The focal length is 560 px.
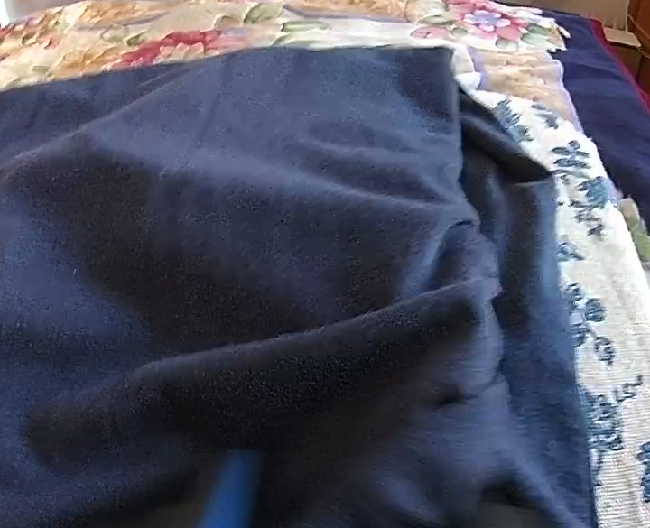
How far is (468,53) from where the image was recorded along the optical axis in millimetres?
1054

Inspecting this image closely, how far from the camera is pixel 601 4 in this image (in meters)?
1.81

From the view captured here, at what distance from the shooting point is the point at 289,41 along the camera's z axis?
1113 millimetres

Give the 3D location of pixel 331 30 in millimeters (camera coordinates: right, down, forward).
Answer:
(12, -506, 1145)

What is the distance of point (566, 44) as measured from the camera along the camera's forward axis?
3.703ft

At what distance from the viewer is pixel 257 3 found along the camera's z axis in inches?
49.63

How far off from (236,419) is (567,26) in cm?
140.8

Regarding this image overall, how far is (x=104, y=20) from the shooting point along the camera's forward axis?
126.5cm

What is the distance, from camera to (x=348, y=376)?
0.13m

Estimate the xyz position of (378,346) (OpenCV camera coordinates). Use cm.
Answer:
(1.2, 1.9, 12.7)

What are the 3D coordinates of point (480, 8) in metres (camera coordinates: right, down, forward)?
(0.369, -0.629, 1.236)

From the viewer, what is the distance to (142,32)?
1206mm

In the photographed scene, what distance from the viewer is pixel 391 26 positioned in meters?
1.15
